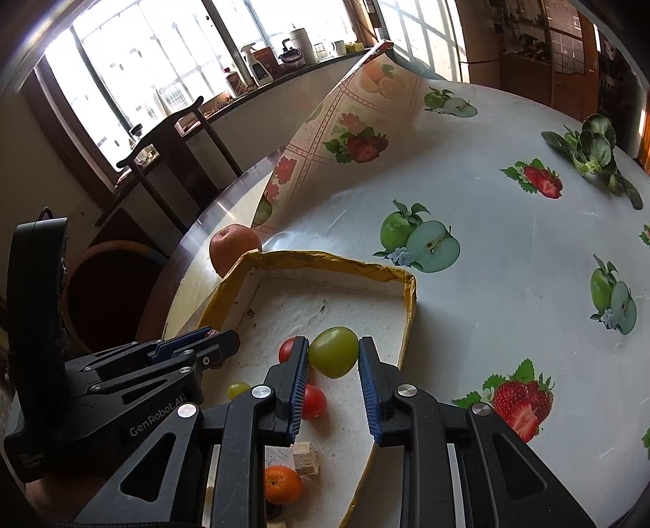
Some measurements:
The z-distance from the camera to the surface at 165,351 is 5 inches.
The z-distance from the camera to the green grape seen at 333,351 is 4 inches.
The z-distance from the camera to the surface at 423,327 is 8 inches.
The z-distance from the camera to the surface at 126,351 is 5 inches.
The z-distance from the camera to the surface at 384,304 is 9 inches.
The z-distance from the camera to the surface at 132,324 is 41 inches.
